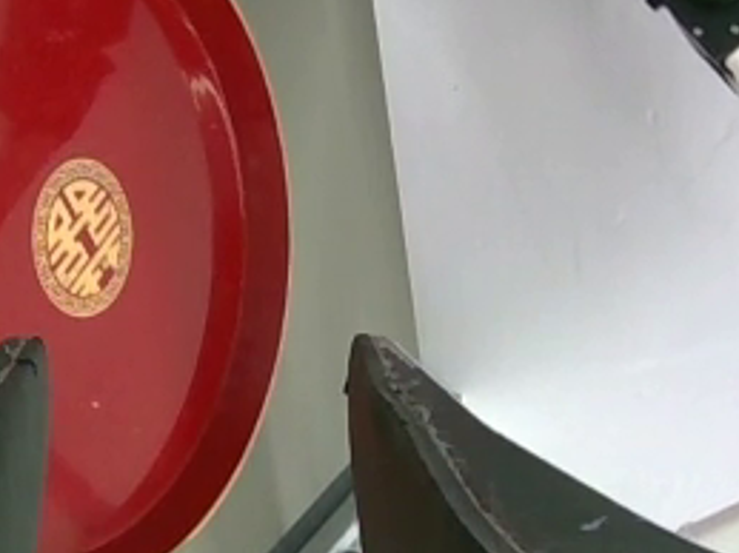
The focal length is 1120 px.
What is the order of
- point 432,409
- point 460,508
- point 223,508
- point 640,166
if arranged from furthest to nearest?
point 640,166
point 223,508
point 432,409
point 460,508

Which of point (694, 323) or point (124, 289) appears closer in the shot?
point (124, 289)

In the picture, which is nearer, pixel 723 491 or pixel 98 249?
pixel 98 249

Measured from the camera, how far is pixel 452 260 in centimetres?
87.5

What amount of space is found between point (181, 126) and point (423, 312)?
38.2cm

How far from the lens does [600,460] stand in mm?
886

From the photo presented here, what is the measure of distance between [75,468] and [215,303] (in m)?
0.137

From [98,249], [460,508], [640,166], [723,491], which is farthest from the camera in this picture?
[723,491]

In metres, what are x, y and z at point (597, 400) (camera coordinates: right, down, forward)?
(0.166, 0.091, 0.871)

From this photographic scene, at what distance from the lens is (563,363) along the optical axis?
2.856ft

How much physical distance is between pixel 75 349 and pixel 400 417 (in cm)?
39.4

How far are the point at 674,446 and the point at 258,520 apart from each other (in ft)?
1.165

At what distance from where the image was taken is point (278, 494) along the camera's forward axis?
26.27 inches

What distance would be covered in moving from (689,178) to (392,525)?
71.1cm

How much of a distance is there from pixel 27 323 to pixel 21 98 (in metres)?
0.094

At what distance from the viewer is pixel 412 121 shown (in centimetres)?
85.0

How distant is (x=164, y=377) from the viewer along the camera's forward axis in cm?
54.9

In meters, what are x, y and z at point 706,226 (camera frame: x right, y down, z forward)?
(0.224, -0.035, 0.797)

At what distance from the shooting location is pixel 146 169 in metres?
0.531

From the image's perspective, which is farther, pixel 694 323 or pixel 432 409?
pixel 694 323

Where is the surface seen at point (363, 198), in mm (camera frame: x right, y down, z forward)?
(-6, -54, 774)

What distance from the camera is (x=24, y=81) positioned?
1.464 feet

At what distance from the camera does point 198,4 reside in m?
0.548
